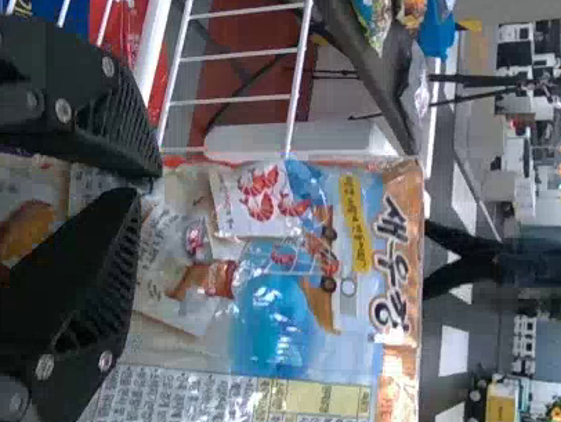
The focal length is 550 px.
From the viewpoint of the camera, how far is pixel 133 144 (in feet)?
0.53

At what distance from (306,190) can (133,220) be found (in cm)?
5.5

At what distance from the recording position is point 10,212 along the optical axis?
178 millimetres

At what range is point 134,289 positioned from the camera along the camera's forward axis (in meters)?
0.15

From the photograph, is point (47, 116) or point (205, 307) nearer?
point (47, 116)

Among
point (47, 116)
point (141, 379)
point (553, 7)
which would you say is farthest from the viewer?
point (553, 7)

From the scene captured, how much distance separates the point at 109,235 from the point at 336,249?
0.07 meters

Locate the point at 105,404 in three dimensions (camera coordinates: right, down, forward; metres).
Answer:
(-0.048, 0.054, 0.156)

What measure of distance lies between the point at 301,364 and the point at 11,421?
0.08 meters

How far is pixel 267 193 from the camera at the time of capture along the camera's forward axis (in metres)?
0.18

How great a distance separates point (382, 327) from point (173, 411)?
0.07 meters

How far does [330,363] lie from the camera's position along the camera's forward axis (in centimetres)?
17.0

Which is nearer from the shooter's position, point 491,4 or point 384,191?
point 384,191

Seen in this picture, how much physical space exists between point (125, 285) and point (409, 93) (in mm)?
1350

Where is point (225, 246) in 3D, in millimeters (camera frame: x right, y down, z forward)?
(-16, 11, 170)

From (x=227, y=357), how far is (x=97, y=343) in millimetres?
44

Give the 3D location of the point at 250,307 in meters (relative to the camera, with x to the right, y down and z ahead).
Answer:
(-0.009, 0.030, 0.168)

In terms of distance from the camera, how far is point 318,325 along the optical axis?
0.561 ft

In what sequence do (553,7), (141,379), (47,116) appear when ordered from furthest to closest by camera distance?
(553,7) > (141,379) > (47,116)

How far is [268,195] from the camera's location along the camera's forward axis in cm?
17.7

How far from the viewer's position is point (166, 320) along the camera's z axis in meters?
0.16

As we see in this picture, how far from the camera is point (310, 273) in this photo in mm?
173
